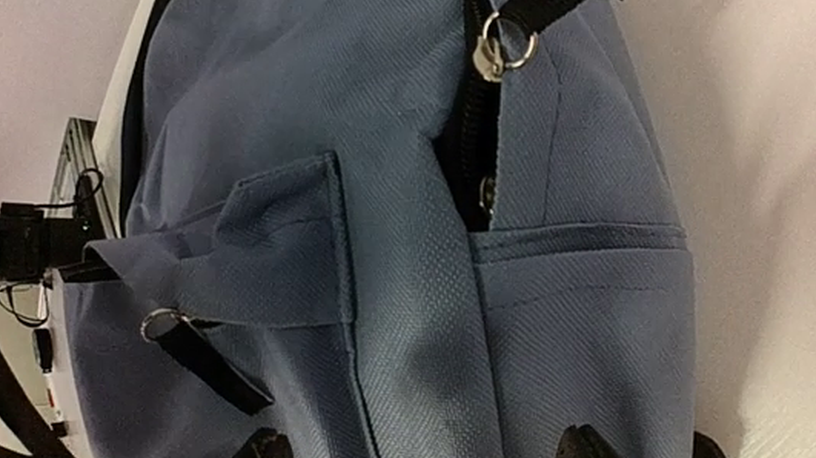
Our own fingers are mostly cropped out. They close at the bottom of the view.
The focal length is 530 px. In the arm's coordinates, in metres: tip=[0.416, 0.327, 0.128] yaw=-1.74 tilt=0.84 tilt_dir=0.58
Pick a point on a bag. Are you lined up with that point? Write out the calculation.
Bag: pixel (401, 254)
Spot straight below the gripper: (502, 418)
Error right in the picture ≈ -0.020 m
Error up in the picture ≈ 0.038 m
Picture right, in the arm's axes = (cos(yaw), sin(yaw)) = (cos(-1.74), sin(-1.74)) = (-0.168, -0.986)
Picture up, in the arm's axes = (-sin(yaw), cos(yaw)) = (0.986, -0.168)
Move = error right × picture right + error up × picture up = -0.020 × (-0.168, -0.986) + 0.038 × (0.986, -0.168) = (0.041, 0.013) m
Goal = tip + move = (0.416, 0.327) + (0.041, 0.013) = (0.457, 0.340) m
Distance to move = √(0.041² + 0.013²) = 0.043 m
Lined up (within 0.02 m)? 0.043 ≥ 0.02, so no
